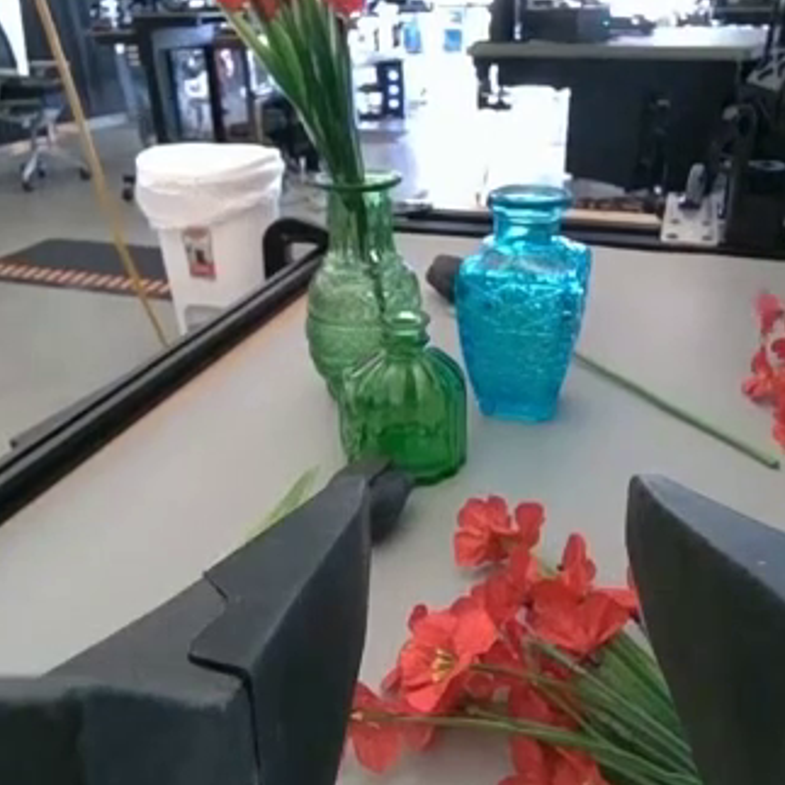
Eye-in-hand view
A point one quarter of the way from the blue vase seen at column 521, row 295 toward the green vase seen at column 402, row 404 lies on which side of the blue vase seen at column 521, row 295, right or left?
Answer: left
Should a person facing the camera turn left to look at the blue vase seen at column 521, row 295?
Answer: yes
